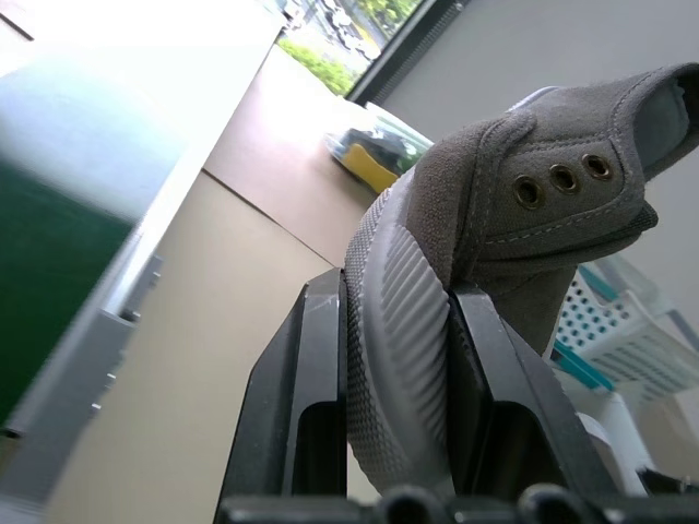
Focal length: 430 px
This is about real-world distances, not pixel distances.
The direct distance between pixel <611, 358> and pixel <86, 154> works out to 58.9 centimetres.
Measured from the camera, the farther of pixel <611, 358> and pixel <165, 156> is pixel <611, 358>.
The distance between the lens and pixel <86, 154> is 17.7 centimetres.
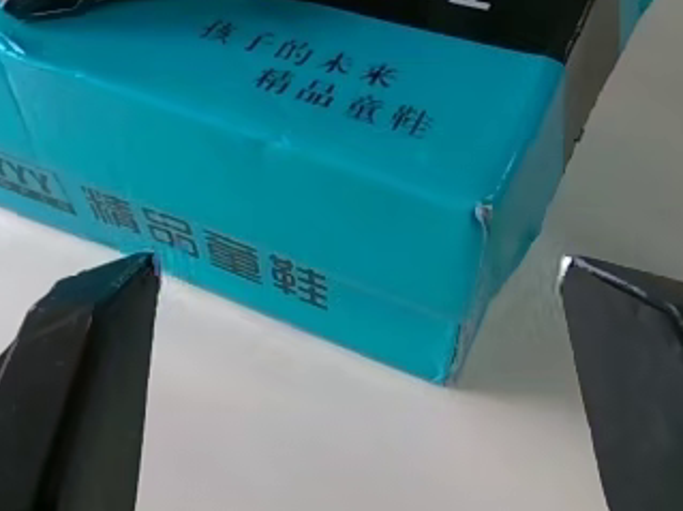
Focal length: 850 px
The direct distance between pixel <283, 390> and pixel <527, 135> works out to 10.4 centimetres.
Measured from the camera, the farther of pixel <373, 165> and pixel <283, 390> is pixel <283, 390>.
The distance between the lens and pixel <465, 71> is 17.6 centimetres.
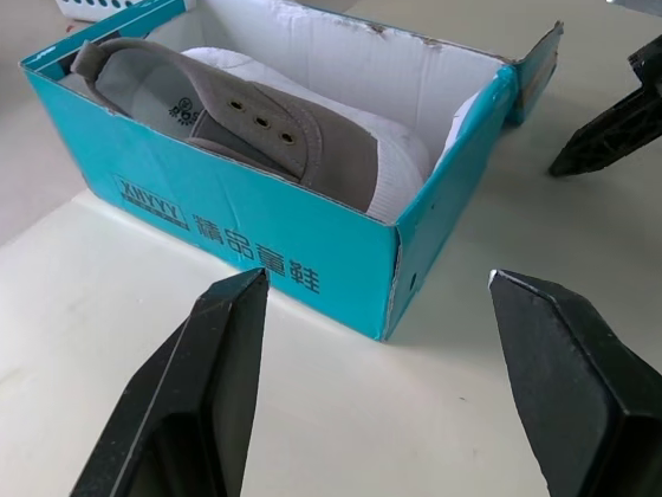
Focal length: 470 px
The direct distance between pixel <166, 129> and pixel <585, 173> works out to 26.0 centimetres.
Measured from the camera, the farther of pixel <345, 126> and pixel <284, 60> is pixel <284, 60>.
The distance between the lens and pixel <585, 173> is 30.3 centimetres.
